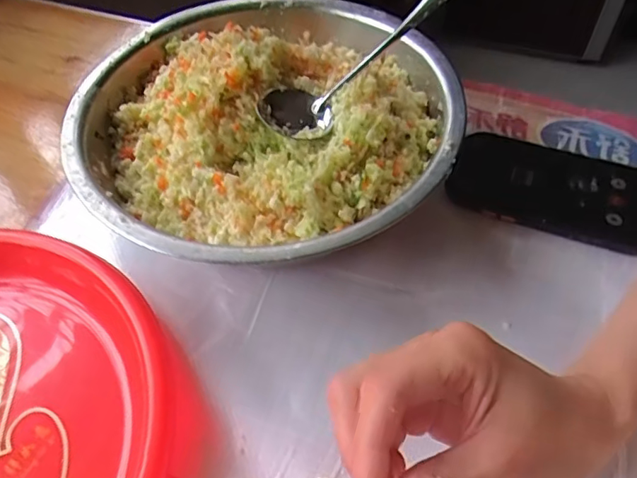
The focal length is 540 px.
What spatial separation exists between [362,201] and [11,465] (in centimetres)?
25.6

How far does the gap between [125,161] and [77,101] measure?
0.054m

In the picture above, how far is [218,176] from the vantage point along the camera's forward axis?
348 mm

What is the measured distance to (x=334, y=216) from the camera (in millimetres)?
339

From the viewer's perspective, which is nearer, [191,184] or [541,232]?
[191,184]

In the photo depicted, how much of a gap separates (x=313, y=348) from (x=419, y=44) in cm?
25.1

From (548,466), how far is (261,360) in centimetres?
18.1

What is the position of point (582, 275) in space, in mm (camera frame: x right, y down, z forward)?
(184, 25, 377)

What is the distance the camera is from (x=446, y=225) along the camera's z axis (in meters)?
0.404

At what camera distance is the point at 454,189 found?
416 millimetres

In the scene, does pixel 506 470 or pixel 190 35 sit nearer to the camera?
pixel 506 470

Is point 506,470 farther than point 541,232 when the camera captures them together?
No

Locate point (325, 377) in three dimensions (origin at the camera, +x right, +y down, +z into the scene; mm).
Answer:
(4, 86, 336)

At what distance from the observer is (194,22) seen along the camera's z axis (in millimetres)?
463

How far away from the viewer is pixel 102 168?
0.379 meters

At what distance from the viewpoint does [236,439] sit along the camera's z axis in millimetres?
316

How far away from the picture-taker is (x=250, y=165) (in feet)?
1.191

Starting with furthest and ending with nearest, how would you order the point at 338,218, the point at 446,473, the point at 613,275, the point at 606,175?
the point at 606,175, the point at 613,275, the point at 338,218, the point at 446,473

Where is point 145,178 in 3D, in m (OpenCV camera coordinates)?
(-0.122, -0.043, 0.381)

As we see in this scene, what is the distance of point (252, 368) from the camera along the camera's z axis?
0.341 m

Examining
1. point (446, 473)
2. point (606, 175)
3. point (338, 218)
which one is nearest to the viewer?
point (446, 473)

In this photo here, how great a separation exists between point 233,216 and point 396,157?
0.114 meters

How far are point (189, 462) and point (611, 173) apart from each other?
370 millimetres
